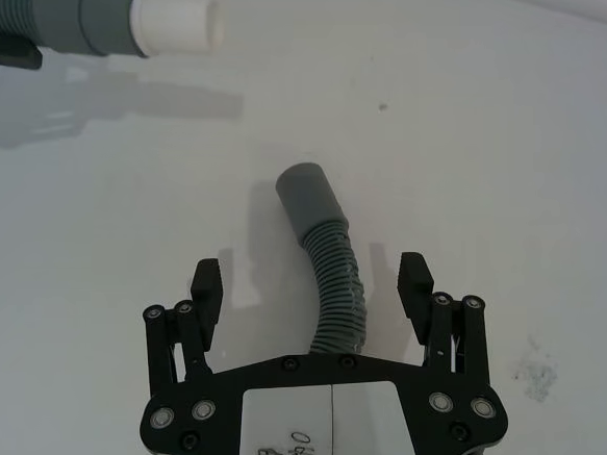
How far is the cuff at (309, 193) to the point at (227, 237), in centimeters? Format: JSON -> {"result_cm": 5.0}
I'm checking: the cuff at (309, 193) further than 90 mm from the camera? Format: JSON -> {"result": true}
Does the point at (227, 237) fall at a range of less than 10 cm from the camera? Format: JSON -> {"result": false}
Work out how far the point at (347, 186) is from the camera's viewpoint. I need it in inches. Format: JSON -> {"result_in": 8.6}
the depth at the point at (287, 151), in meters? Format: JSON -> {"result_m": 0.230}
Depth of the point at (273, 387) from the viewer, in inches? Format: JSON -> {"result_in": 4.3}
